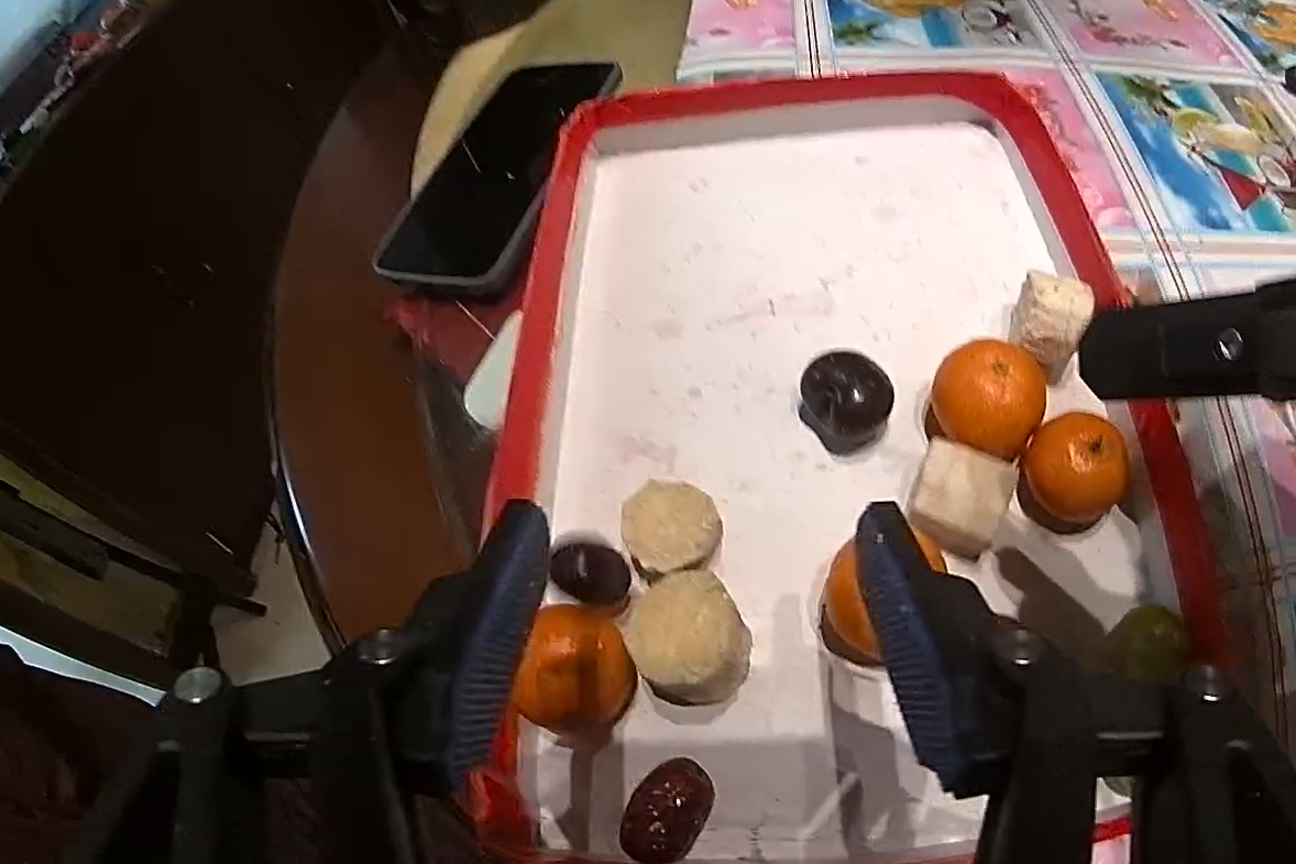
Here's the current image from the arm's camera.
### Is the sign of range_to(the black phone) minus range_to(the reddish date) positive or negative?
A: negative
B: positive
B

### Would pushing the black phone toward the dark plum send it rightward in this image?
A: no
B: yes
B

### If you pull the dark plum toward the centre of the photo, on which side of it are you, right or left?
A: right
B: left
B

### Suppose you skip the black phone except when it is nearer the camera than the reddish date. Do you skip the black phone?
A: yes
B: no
A

